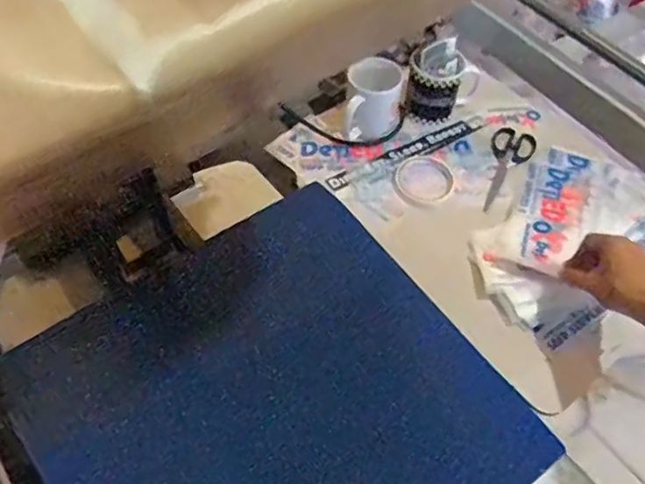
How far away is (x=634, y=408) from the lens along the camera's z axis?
136.9 centimetres

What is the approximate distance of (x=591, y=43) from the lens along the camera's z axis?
1.01 metres

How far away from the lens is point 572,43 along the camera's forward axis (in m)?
1.08

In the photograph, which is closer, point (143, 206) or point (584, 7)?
point (143, 206)

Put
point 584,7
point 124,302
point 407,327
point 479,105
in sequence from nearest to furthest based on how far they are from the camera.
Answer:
point 407,327, point 124,302, point 479,105, point 584,7

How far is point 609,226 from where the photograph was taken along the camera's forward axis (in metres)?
0.77

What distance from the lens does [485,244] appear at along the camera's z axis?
0.78 metres

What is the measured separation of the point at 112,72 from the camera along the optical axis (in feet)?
0.45

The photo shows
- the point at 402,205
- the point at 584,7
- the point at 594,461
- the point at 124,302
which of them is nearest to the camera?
the point at 124,302

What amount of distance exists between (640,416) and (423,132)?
945mm

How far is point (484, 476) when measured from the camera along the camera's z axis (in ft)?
1.83

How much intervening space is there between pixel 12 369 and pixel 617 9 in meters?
1.59

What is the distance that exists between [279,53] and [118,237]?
0.37 meters

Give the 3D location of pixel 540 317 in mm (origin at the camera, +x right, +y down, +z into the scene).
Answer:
(265, 92, 710)

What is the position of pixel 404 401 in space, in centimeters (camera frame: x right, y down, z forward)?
(8.6, 16.7, 61.2)

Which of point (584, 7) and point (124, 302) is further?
point (584, 7)

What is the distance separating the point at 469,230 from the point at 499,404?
0.29m

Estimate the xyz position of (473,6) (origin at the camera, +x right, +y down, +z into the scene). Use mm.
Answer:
(319, -497, 1231)

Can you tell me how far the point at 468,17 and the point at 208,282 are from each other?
917mm

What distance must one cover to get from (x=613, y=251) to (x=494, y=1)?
29.04 inches

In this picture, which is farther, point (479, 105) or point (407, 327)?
point (479, 105)

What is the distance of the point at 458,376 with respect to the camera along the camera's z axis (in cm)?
59.2

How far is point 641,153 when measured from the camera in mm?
1082
